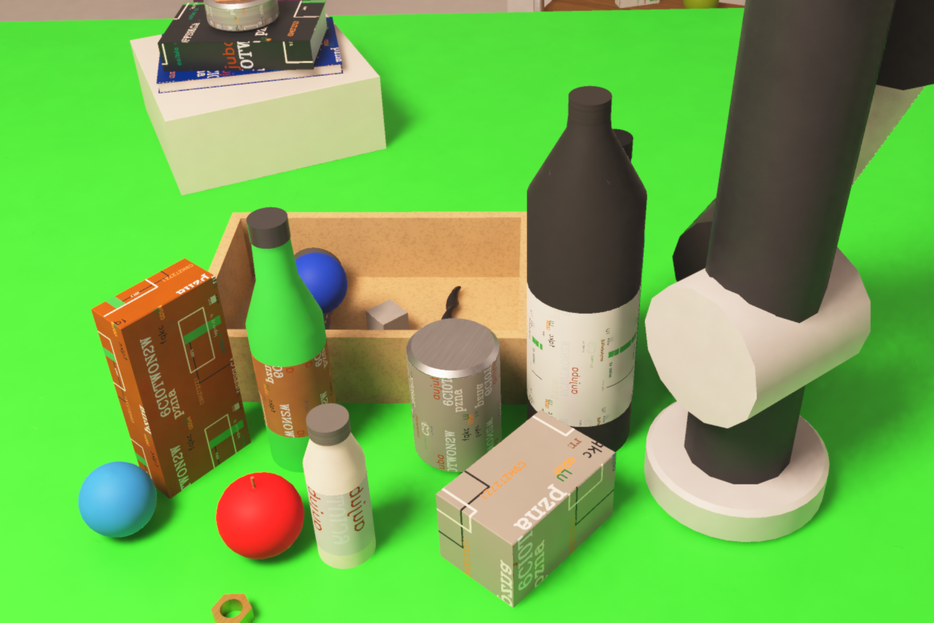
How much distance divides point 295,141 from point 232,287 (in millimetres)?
293

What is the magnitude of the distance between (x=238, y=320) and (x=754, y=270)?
0.55 m

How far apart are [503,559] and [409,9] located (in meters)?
3.16

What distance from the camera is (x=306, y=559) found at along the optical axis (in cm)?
83.1

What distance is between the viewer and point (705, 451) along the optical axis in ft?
2.72

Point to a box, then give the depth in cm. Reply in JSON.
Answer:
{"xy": [525, 506], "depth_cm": 77.4}

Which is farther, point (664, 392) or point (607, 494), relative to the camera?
point (664, 392)

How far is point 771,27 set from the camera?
24.34 inches

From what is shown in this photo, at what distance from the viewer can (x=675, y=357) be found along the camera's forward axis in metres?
0.79

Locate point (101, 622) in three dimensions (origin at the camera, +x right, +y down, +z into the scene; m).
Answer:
(-0.266, 0.226, 0.791)

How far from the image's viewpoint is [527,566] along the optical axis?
77.7 cm

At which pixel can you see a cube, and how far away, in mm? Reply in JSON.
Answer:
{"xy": [387, 316], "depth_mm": 1019}

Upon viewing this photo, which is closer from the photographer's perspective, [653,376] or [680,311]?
[680,311]

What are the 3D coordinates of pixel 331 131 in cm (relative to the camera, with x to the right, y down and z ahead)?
(-16.2, -21.5, 130.0)

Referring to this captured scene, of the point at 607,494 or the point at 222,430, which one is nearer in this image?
the point at 607,494

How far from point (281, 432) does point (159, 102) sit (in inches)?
21.21

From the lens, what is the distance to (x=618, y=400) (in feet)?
2.87

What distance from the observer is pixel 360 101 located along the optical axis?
1293mm

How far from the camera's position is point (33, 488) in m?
0.90
